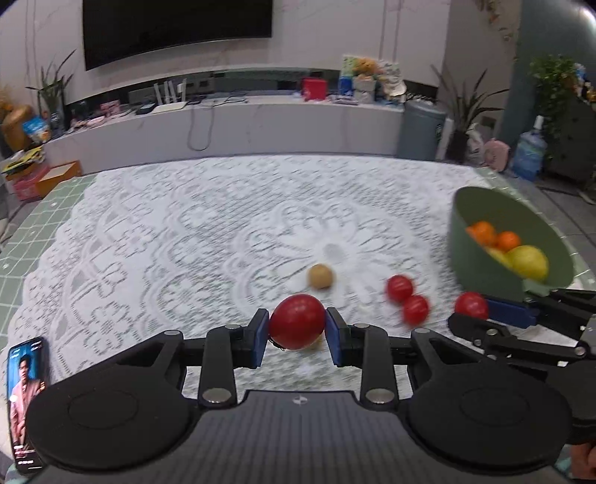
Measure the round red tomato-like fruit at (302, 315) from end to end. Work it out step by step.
Real size ≈ 3.2 cm
Edge pixels: (278, 345), (316, 299)
Apparent size = √((316 − 278)² + (345 − 299)²) = 60 px
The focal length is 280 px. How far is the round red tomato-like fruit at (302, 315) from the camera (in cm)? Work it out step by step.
Depth = focal length × real size / apparent size = 280 × 3.2 / 60 = 14.9 cm
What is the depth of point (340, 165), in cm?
52.6
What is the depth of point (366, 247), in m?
0.344
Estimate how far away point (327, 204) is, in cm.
41.3
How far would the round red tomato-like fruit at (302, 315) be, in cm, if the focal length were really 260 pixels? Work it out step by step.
Depth = focal length × real size / apparent size = 260 × 3.2 / 60 = 13.9 cm
